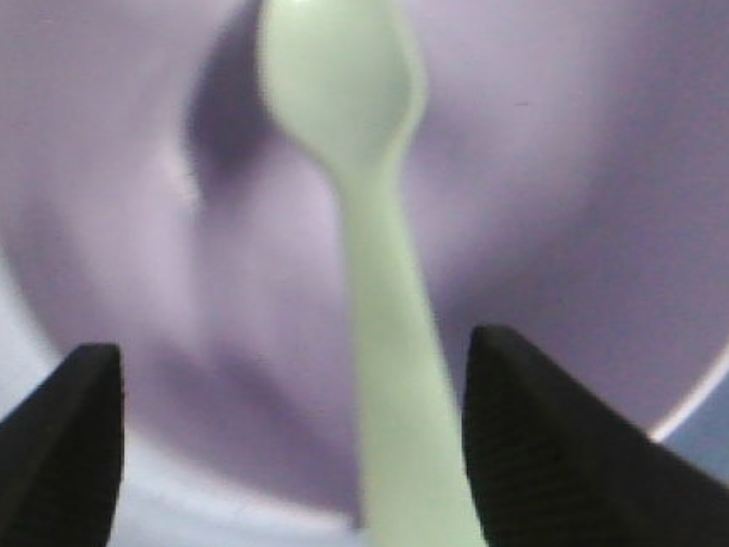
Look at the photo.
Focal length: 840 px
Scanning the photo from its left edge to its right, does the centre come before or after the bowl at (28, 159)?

after

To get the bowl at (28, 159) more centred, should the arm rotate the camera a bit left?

yes

